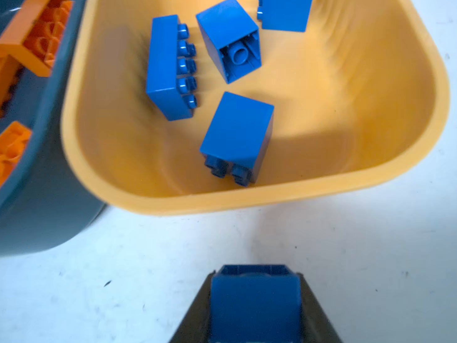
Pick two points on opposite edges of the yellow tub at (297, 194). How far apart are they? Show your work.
Physical span ~ 15.9 cm
Opposite edges: (66, 97), (450, 97)
Apparent span = 450 - 66 = 384 px
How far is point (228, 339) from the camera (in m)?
0.07
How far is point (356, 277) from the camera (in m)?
0.12
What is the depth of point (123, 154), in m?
0.11
